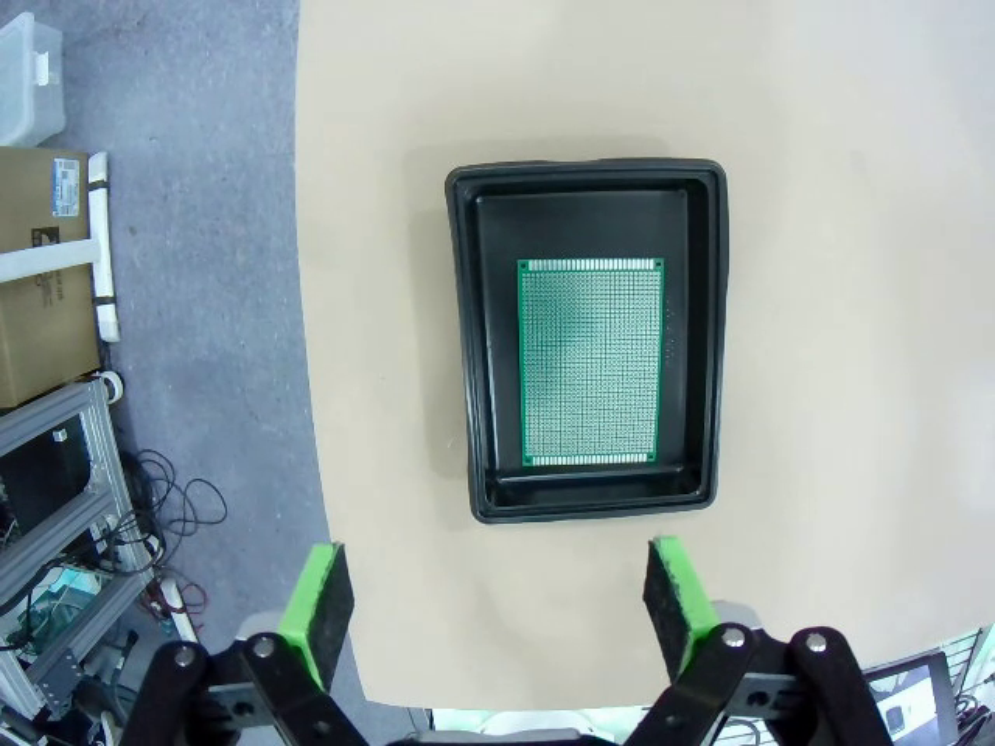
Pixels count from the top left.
(1) At what distance from the camera does the shallow black plastic tray appear in centimetres? A rough figure will do.
Solution: Estimated at 28 cm.
(2) Can you estimate how wide the shallow black plastic tray actually is in centimetres? A rough figure will do.
Solution: Around 13 cm across.
(3) Can you tell whether the green perforated circuit board is broader than 4.6 cm?
Solution: Yes.
